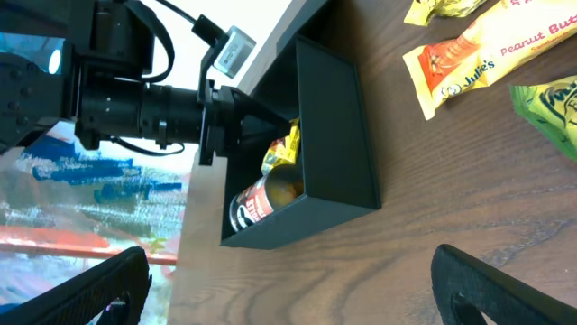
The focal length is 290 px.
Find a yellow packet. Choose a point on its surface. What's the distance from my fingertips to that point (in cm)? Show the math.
Where the fingertips would meet: at (284, 268), depth: about 9.5 cm
Yellow packet: at (457, 66), depth: about 20.0 cm
Ahead = object depth - fingertip depth = 20.0 - 9.5 = 10.5 cm
Right of the fingertips: about 11.9 cm
Down from the fingertips: about -10.0 cm
Distance = sqrt(ahead^2 + right^2 + down^2) = sqrt(10.5^2 + 11.9^2 + (-10.0)^2) = 18.8 cm
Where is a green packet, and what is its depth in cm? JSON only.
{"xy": [544, 102], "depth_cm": 14.3}
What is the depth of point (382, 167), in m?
0.27
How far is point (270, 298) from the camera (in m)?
0.38
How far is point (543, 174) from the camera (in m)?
0.16
